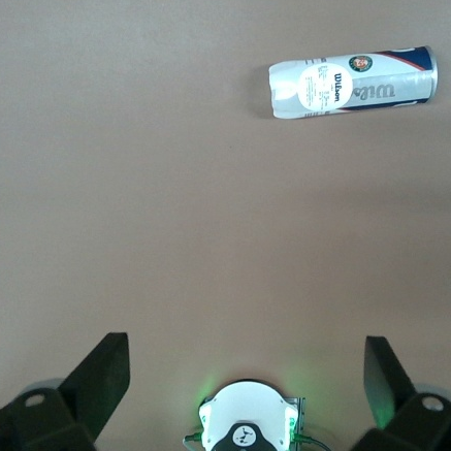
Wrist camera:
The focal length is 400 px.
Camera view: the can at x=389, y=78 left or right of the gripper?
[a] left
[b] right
b
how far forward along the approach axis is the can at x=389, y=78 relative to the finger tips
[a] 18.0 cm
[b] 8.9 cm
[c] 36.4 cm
c
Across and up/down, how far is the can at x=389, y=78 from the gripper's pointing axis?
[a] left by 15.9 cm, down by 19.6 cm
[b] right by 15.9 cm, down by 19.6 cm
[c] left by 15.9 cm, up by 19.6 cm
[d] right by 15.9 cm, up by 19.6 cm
d
